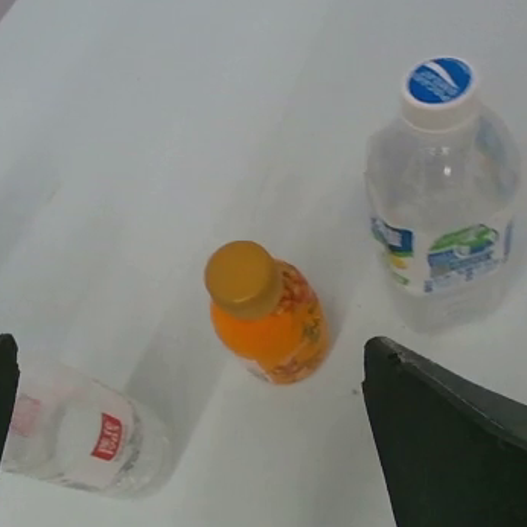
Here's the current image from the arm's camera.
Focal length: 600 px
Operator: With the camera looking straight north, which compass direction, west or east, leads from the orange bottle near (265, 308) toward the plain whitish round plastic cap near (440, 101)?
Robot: East
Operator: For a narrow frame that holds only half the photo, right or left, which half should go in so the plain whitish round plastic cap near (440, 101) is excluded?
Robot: Left
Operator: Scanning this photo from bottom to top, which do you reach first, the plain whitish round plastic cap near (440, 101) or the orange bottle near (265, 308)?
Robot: The orange bottle
